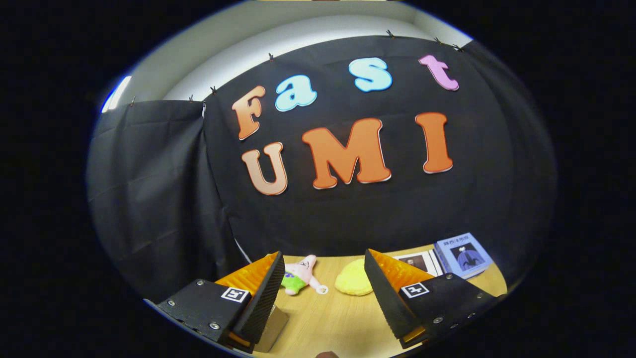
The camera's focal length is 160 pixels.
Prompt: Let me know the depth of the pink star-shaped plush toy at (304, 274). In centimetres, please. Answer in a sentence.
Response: The distance between the lens and the pink star-shaped plush toy at (304, 274) is 54 cm.

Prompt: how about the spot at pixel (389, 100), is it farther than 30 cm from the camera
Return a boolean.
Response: true

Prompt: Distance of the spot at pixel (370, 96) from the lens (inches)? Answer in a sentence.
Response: From the lens, the spot at pixel (370, 96) is about 23 in away.

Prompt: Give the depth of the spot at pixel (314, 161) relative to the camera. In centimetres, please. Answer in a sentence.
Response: The spot at pixel (314, 161) appears at a camera distance of 73 cm.

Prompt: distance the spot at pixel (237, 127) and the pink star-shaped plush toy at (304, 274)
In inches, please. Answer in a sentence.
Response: Measured in 3D, the distance from the spot at pixel (237, 127) to the pink star-shaped plush toy at (304, 274) is 39 in.

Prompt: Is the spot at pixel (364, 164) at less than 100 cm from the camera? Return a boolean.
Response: true

